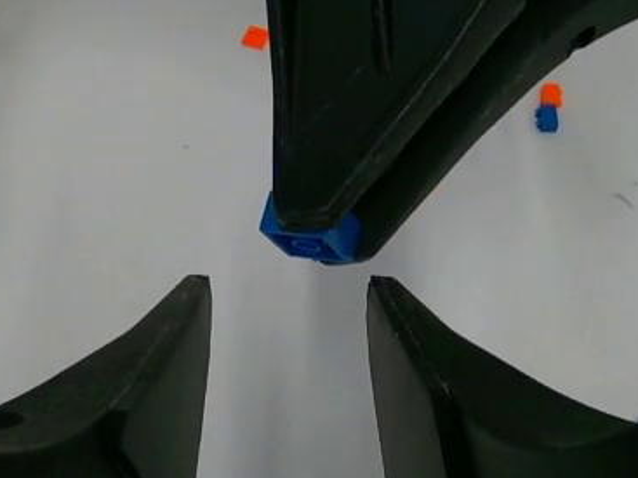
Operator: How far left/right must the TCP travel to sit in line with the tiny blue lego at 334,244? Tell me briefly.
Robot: Just about 0.4 inches to the right.
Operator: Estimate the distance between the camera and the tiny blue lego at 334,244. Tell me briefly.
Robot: It's about 5.5 inches away.
